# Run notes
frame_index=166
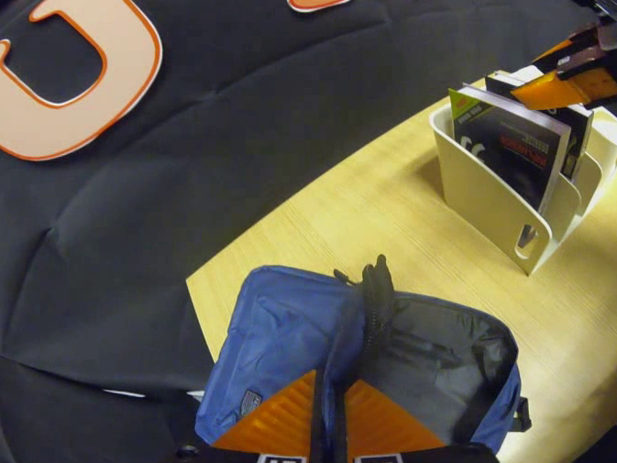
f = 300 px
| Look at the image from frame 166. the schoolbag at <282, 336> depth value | 0.372 m |
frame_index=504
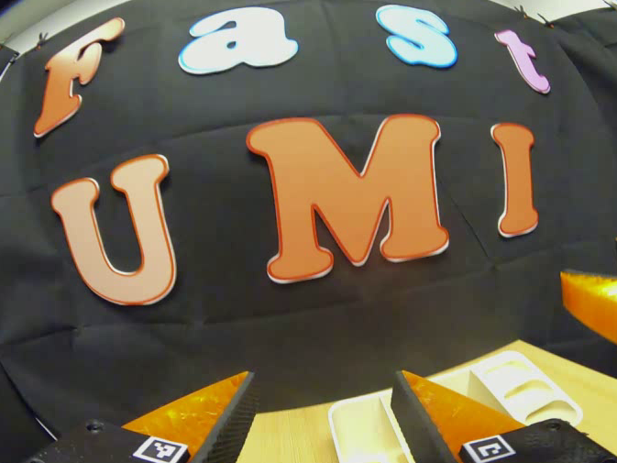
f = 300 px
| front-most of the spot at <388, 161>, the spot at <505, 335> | the spot at <388, 161> |
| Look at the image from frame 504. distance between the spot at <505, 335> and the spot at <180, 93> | 1.025 m |
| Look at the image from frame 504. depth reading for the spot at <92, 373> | 0.528 m |
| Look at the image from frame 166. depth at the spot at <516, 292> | 0.367 m |
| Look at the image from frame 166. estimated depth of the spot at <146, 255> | 0.537 m |
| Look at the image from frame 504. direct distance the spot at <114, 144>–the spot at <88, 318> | 0.454 m |
